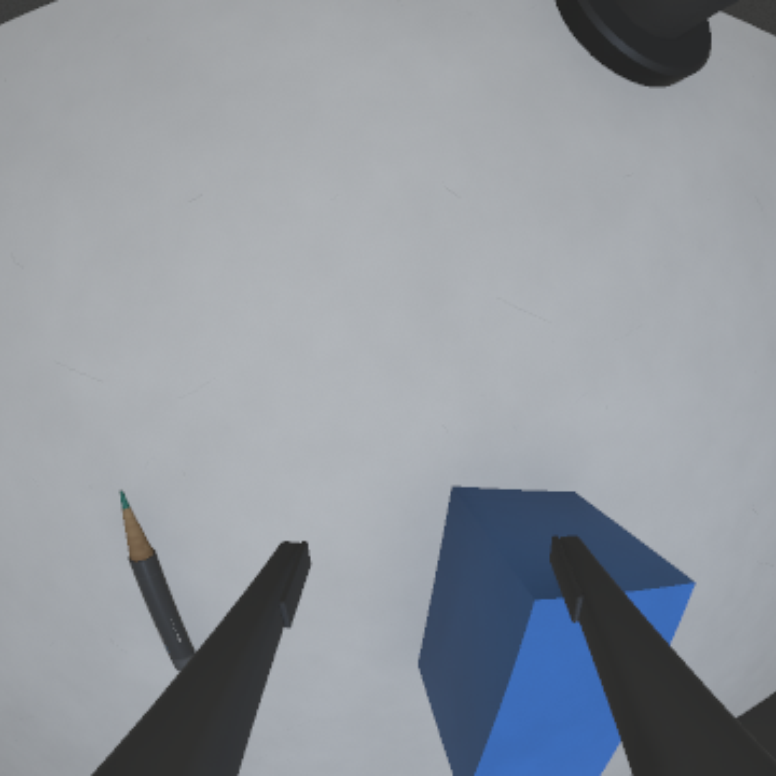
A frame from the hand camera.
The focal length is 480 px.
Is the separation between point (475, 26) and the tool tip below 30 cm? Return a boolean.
True
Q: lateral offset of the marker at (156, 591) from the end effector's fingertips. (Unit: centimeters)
11.7 cm to the left.
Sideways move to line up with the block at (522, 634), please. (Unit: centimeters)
2.6 cm to the right.
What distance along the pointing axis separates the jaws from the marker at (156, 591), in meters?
0.029 m.
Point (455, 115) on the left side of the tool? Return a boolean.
False
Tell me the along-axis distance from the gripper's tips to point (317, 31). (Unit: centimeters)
8.4 cm.
